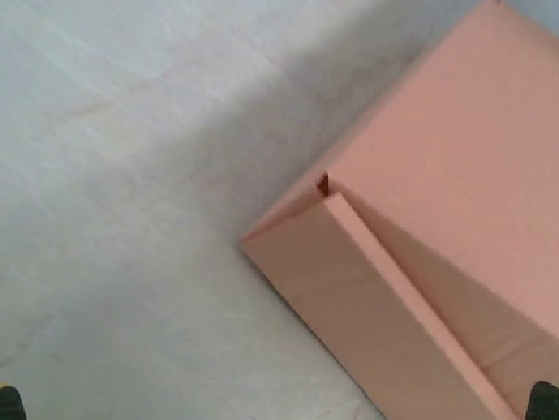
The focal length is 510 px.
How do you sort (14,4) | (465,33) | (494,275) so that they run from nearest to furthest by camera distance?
(494,275) < (14,4) < (465,33)

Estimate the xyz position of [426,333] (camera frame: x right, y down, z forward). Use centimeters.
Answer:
(3.5, 3.0, 12.2)

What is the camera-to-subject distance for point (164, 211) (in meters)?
0.145

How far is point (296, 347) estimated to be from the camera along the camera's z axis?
0.503 ft

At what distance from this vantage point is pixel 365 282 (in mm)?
125

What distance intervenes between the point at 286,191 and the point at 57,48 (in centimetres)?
8.1

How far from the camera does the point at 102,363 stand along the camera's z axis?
0.122 m

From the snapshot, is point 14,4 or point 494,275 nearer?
point 494,275

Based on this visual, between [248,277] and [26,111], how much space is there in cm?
7.6

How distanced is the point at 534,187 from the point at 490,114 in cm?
2.5

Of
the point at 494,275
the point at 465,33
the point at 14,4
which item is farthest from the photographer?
the point at 465,33

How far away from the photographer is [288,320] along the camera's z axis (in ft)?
0.509

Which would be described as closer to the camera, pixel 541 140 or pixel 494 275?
pixel 494 275

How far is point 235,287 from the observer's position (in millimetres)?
149

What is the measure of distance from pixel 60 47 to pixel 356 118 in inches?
4.34

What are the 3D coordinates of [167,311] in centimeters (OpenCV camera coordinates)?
(-3.0, 2.7, 13.5)

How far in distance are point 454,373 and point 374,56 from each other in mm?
145

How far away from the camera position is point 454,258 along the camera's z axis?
117 mm

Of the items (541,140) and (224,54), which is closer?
(541,140)

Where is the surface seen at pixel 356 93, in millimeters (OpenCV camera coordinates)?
(31, -47, 209)

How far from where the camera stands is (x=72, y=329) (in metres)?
0.121

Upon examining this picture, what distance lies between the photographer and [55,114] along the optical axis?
0.137 m

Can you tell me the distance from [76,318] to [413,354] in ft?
0.277
